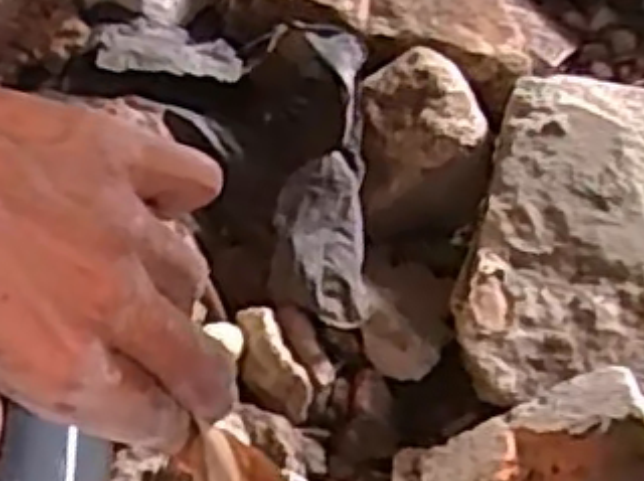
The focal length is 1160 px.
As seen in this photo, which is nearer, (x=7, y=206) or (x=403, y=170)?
(x=7, y=206)

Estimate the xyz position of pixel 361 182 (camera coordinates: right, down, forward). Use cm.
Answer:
(2.0, -3.0, 58.8)

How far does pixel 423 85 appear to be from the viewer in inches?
23.76

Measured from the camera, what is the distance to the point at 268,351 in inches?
21.50

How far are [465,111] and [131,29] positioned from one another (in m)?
0.184

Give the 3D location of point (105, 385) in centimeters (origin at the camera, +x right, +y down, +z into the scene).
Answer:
(-6.1, 4.1, 32.6)

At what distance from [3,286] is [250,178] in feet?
1.029

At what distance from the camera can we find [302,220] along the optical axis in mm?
574

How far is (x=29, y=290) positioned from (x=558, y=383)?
0.983 ft

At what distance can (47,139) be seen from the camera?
319 mm

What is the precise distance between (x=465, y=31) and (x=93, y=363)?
0.391 m

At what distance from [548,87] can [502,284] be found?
112 millimetres

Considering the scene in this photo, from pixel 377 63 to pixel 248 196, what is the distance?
107 millimetres

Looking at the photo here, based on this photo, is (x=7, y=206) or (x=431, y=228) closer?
(x=7, y=206)

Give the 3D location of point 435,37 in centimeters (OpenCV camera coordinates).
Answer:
(6.4, -11.4, 65.1)

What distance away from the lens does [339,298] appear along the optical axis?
555mm

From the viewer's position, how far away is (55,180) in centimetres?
31.6

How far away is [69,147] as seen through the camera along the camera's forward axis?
32.3cm

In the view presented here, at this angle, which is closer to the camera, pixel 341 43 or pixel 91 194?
pixel 91 194

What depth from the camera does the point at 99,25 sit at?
0.622m

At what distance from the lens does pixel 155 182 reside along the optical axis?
1.139ft
